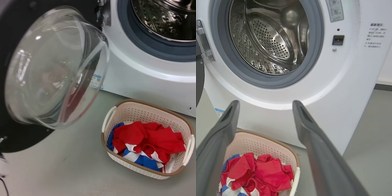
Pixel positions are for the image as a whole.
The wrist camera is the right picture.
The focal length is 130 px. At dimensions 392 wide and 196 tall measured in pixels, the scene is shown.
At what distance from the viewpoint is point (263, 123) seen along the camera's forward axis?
582mm

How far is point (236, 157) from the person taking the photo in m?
0.53

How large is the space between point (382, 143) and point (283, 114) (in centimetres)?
49.6

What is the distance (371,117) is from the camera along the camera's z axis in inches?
32.61

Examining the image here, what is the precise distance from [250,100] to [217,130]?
464 mm

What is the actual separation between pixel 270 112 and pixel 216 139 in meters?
0.45

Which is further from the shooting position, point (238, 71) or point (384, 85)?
point (384, 85)

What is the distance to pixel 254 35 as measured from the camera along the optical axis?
2.441 ft

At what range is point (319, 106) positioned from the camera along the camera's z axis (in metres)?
0.44

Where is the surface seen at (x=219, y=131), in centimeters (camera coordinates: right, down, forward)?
(-4.5, 2.0, 7.4)

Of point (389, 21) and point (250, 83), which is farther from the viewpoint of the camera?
point (250, 83)

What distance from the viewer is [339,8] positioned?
0.953 ft

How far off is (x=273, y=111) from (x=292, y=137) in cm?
15.8

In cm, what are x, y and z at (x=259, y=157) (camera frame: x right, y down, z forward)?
(-14.1, 24.8, 54.5)

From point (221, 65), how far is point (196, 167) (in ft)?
1.61

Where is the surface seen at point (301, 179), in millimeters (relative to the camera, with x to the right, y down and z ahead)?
(27, 319, 544)

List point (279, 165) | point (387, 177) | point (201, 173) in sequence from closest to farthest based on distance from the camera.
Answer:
1. point (201, 173)
2. point (279, 165)
3. point (387, 177)

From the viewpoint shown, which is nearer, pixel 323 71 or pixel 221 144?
pixel 221 144

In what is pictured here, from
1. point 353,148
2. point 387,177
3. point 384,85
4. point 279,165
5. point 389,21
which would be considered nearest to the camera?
point 389,21

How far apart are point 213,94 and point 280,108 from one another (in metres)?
0.32

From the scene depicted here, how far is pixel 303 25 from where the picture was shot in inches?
26.42

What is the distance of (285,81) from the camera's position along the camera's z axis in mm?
432

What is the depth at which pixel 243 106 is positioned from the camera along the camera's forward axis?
542 millimetres
